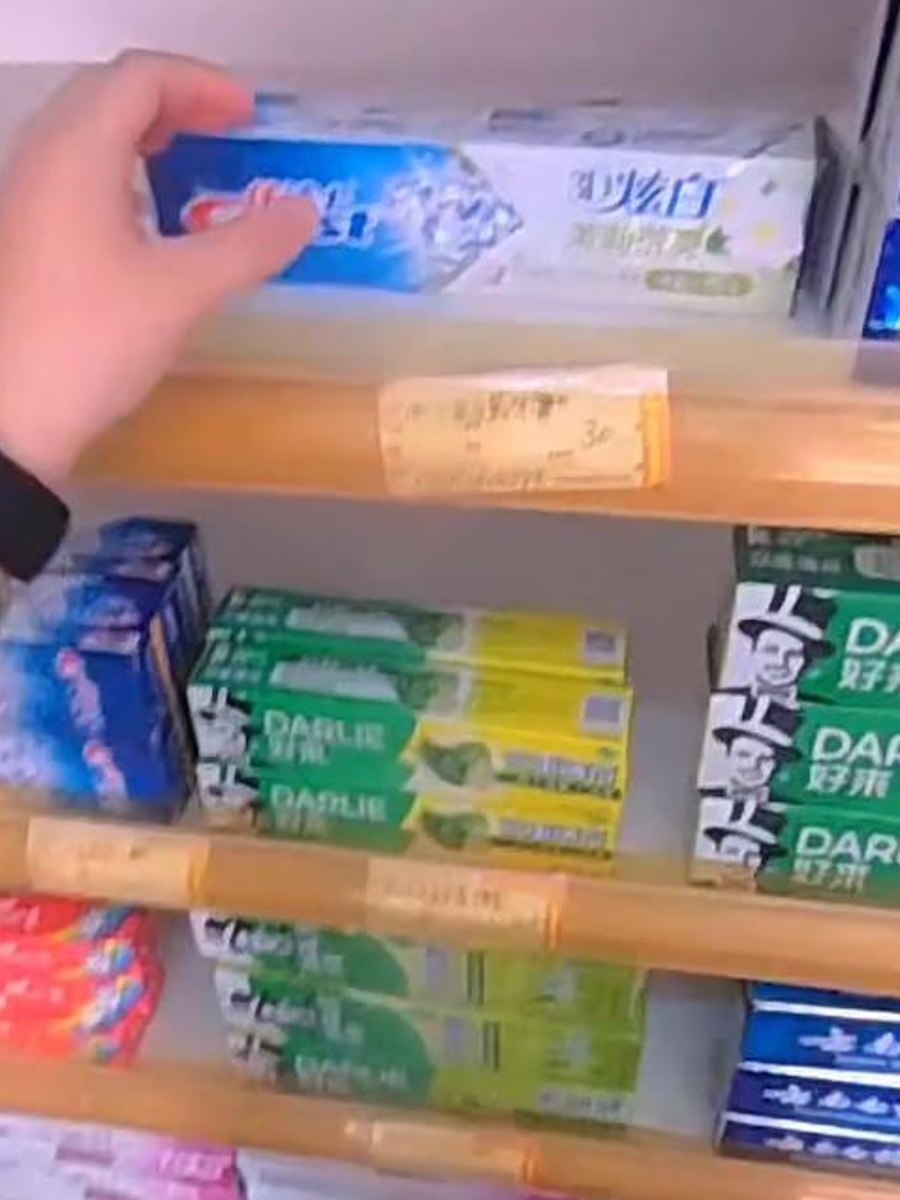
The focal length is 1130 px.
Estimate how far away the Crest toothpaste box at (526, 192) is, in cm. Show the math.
Edge pixels: (150, 192), (811, 218)
Actual size ≈ 23.3 cm
Size in the image = √((811 − 150)² + (218 − 192)²) = 662 px
Distance from the camera = focal length × actual size ÷ size in the image = 1130 × 23.3 ÷ 662 = 39.8 cm
